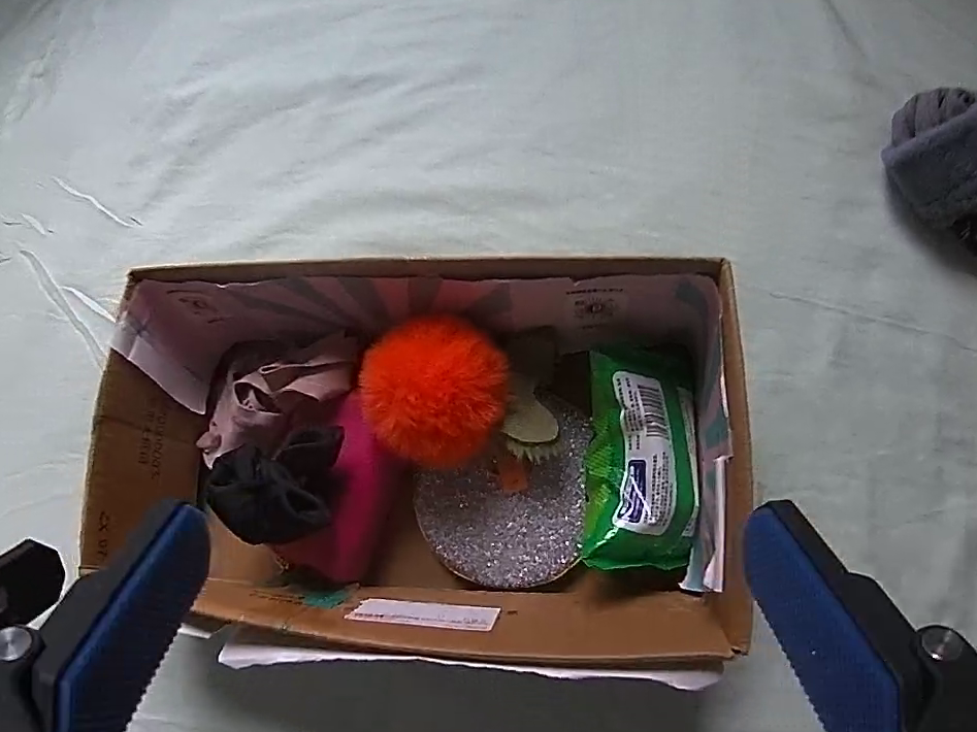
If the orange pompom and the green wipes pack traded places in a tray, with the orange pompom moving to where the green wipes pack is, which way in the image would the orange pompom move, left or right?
right
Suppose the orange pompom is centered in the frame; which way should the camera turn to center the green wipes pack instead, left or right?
right
